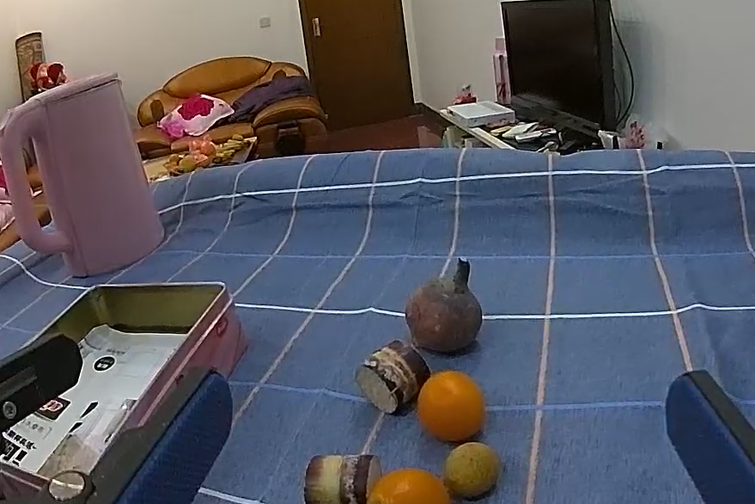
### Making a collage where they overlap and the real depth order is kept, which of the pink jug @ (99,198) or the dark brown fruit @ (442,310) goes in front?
the dark brown fruit

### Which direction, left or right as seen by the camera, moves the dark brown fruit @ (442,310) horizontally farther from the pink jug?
right

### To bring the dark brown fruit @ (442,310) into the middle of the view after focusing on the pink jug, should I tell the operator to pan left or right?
right

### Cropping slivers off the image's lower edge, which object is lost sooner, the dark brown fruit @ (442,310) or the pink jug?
the dark brown fruit

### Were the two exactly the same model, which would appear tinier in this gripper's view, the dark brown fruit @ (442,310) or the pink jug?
the pink jug

